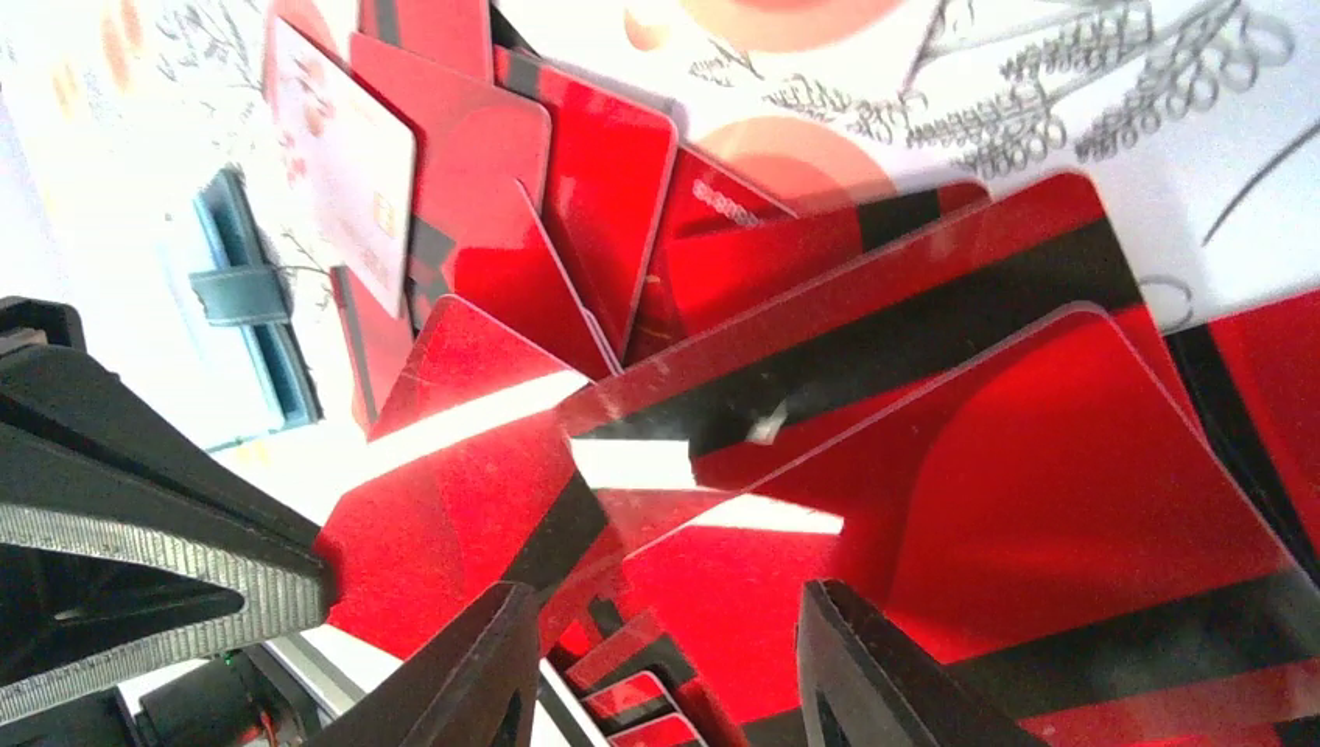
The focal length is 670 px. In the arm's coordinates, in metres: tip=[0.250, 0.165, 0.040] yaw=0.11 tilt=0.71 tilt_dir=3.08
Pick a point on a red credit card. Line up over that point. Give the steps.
Red credit card: at (617, 139)
Going straight down, the gripper lands at: (758, 554)
Offset right in the picture ≈ -0.038 m
Offset up in the picture ≈ 0.066 m
Picture right, in the arm's axes = (cos(yaw), sin(yaw)) = (cos(0.11), sin(0.11)) = (0.994, 0.110)
Picture up, in the arm's axes = (-sin(yaw), cos(yaw)) = (-0.110, 0.994)
Move = offset right × picture right + offset up × picture up = -0.038 × (0.994, 0.110) + 0.066 × (-0.110, 0.994) = (-0.045, 0.061) m
Target = tip + move = (0.250, 0.165) + (-0.045, 0.061) = (0.205, 0.226) m
Distance to move = √((-0.045)² + 0.061²) = 0.076 m
Already lined up (within 0.02 m)? 0.076 ≥ 0.02, so no
